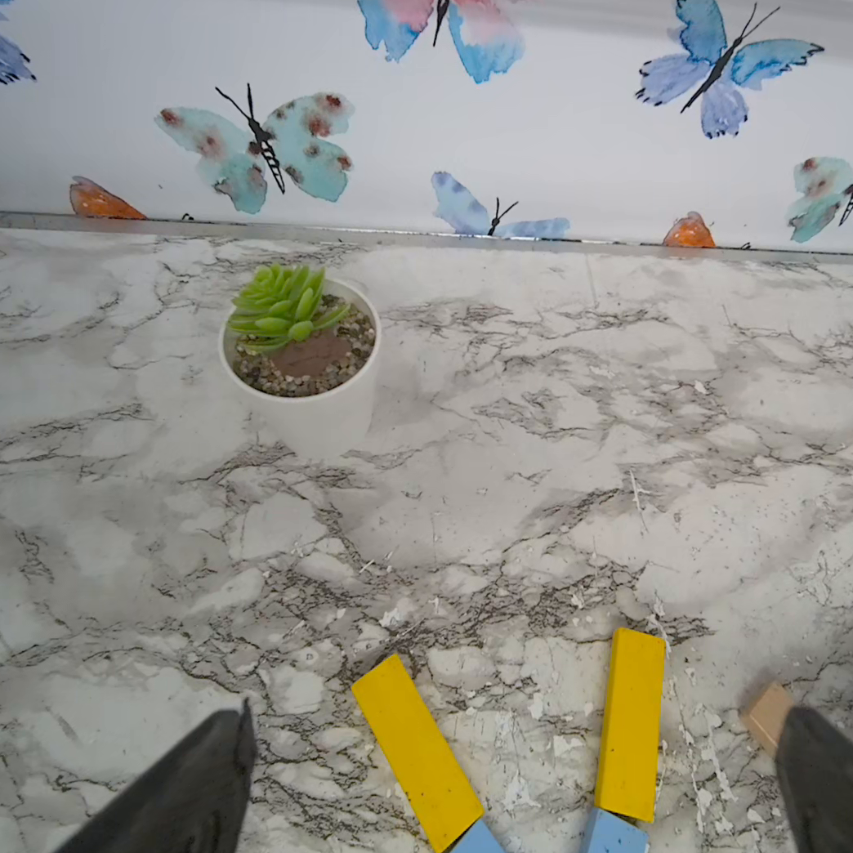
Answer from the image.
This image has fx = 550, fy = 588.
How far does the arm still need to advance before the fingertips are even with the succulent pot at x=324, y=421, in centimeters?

The succulent pot at x=324, y=421 is 23.7 centimeters ahead.

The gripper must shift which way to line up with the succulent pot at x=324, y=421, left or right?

Left, no doubt.

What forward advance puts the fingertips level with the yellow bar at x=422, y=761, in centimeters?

12.1 centimeters along the approach axis.

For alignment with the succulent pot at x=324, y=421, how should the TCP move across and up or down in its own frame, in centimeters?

The gripper should go 10.9 centimeters to the left and 6.5 centimeters down.

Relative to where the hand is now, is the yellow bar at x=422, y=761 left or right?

Looks like left.

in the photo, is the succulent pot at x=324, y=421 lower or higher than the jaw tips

The succulent pot at x=324, y=421 is higher in the photo.

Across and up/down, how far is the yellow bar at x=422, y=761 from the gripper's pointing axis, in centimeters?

Aligning the claw with the yellow bar at x=422, y=761 in the tool frame takes 4.3 centimeters to the left and 19.6 centimeters down.

